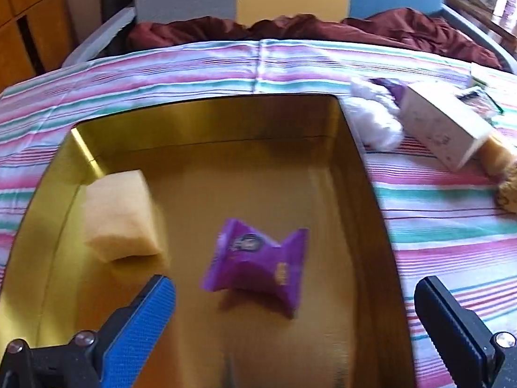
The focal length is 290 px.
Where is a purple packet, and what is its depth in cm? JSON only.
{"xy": [247, 261], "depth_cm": 16.9}
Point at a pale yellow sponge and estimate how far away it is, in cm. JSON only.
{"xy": [120, 227], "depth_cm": 17.9}
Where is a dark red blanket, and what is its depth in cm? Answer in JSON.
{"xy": [401, 28], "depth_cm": 55.8}
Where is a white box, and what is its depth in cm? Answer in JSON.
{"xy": [432, 115], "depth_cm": 27.3}
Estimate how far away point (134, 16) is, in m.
0.770
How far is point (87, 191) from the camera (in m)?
0.197
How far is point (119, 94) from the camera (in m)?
0.350
